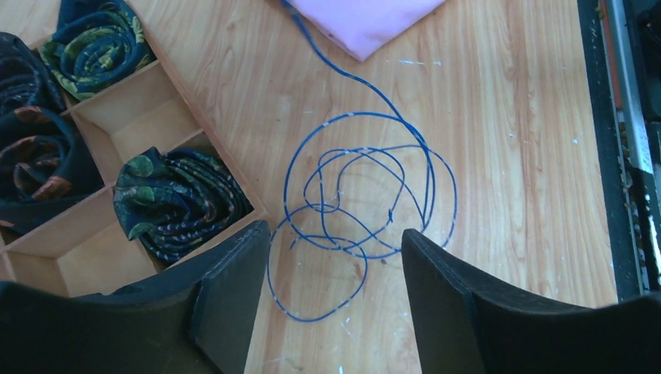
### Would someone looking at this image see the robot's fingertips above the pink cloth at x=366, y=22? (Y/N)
N

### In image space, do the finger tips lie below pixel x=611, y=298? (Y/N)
N

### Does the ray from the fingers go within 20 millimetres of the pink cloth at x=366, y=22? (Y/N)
N

